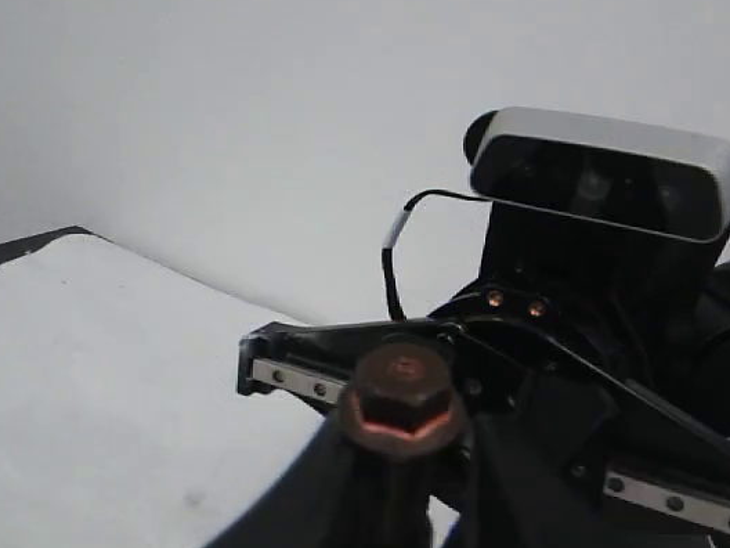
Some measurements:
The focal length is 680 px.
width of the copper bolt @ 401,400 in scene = 0.7 inches.
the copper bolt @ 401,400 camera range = 4.0 inches.
